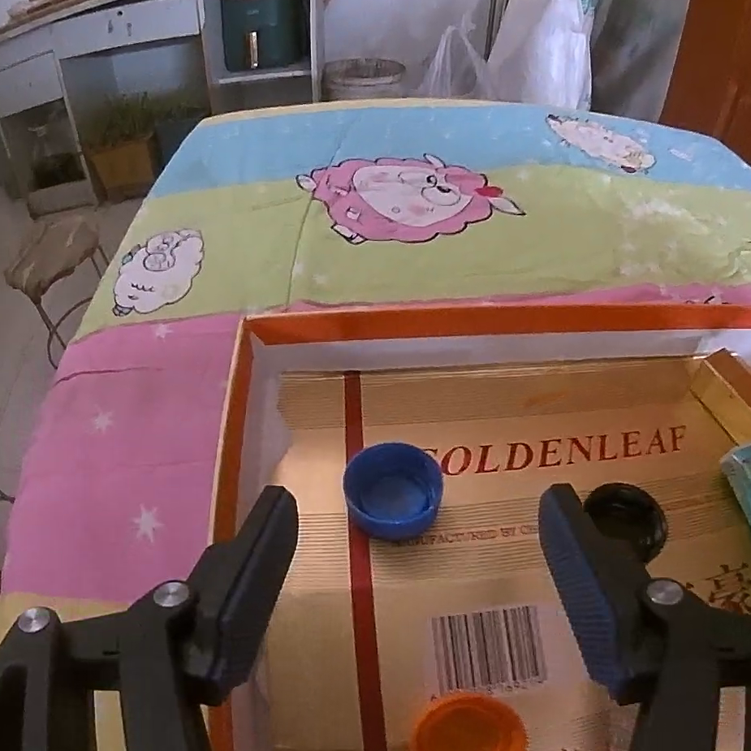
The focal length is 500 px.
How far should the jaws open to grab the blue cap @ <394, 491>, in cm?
3.0 cm
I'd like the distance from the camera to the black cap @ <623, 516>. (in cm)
14.5 cm
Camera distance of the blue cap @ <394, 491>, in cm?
15.5 cm
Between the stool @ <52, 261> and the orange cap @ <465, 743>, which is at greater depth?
the stool
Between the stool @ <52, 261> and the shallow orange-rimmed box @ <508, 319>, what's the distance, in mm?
1058 mm
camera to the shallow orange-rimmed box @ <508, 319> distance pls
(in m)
0.183 m
